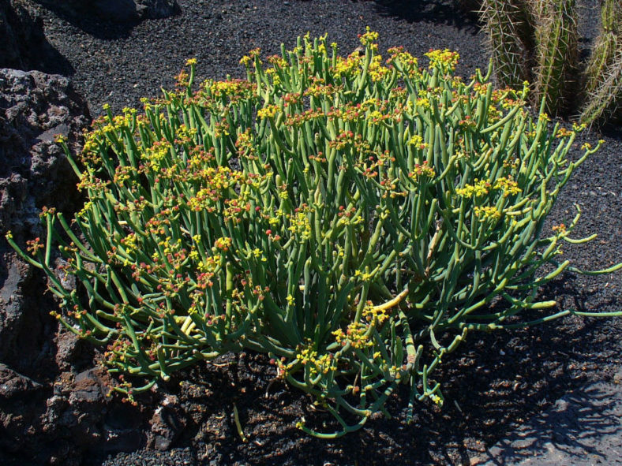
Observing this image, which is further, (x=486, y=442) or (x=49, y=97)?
(x=49, y=97)

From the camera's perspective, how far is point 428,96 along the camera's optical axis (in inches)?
105

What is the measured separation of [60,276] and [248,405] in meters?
0.99

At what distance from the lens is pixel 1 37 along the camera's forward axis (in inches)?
142

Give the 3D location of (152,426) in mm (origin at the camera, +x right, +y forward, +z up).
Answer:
(-655, 2508, -804)

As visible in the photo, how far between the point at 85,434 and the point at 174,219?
3.05 feet

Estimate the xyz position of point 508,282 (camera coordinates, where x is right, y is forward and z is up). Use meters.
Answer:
(0.87, 2.66, -0.22)

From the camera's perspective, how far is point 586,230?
3688mm

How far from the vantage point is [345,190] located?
2465mm

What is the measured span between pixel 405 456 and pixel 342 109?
1.46m

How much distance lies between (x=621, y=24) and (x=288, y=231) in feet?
11.3

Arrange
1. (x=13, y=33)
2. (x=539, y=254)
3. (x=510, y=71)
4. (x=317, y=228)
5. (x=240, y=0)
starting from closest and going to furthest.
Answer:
1. (x=317, y=228)
2. (x=539, y=254)
3. (x=13, y=33)
4. (x=510, y=71)
5. (x=240, y=0)

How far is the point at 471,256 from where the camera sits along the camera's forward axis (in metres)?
2.39

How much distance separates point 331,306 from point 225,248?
1.96 ft

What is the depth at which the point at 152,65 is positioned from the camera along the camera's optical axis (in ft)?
15.0

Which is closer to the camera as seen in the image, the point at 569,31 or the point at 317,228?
the point at 317,228

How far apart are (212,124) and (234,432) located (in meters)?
1.36

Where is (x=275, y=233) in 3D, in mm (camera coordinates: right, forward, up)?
(-134, 2266, 0)

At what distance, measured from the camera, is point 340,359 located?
2465 millimetres

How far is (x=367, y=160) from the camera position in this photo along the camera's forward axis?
275 cm

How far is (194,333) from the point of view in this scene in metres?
2.60

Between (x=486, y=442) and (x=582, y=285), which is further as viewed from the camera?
(x=582, y=285)

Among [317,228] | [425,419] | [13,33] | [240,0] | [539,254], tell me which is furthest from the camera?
[240,0]
